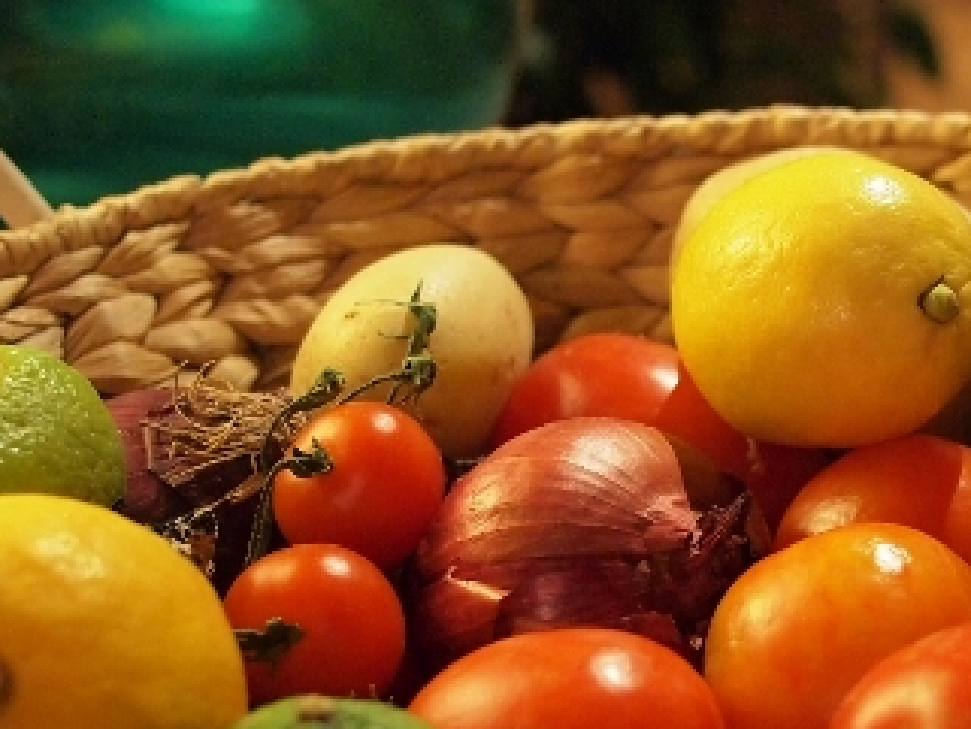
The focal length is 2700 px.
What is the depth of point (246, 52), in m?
0.622
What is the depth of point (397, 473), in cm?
51.7
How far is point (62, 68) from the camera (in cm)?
60.2
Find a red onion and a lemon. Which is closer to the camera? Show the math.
Red onion: at (582, 539), depth ≈ 50.4 cm
Lemon: at (28, 657), depth ≈ 41.1 cm
Compare the depths: 41.1 < 50.4
Closer to the camera: lemon
